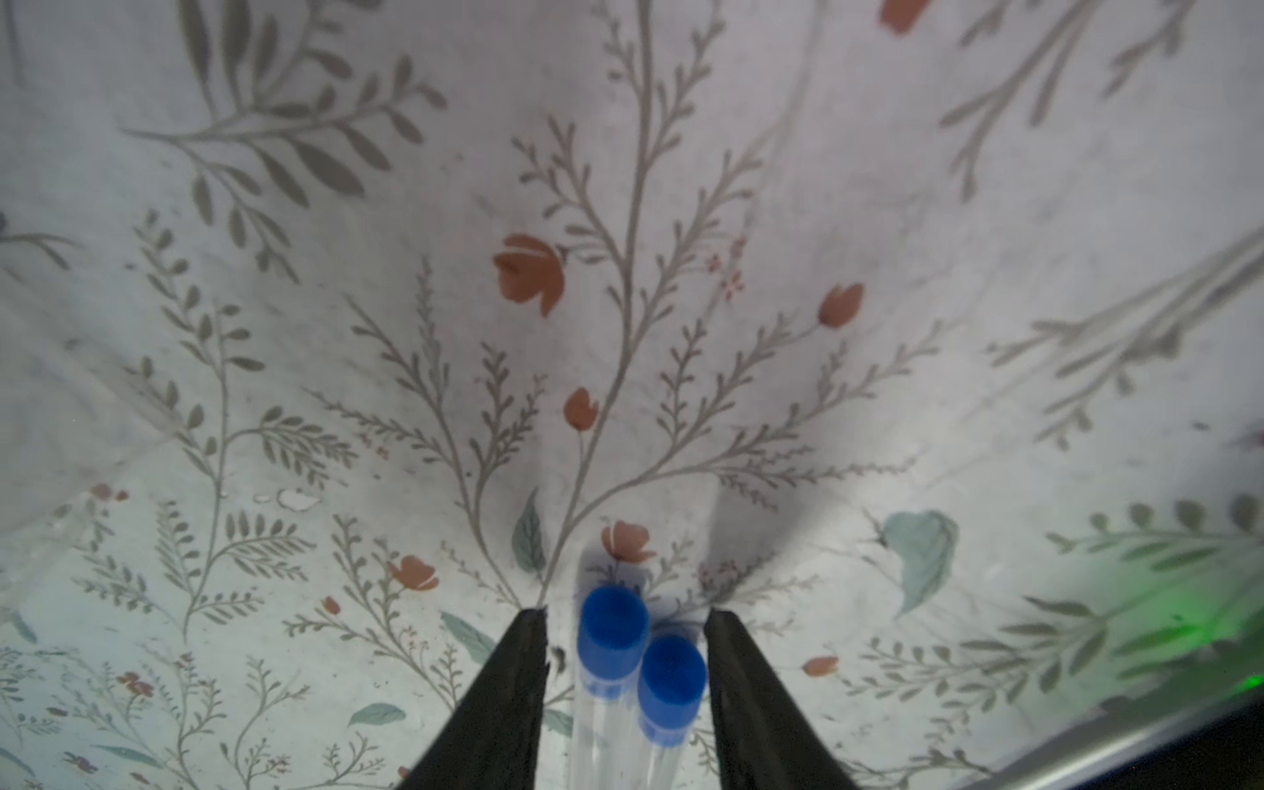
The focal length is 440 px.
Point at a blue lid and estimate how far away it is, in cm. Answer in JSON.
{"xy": [612, 615], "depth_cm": 9.7}
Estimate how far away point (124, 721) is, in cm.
17.4
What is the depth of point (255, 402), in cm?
9.2
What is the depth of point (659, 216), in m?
0.066
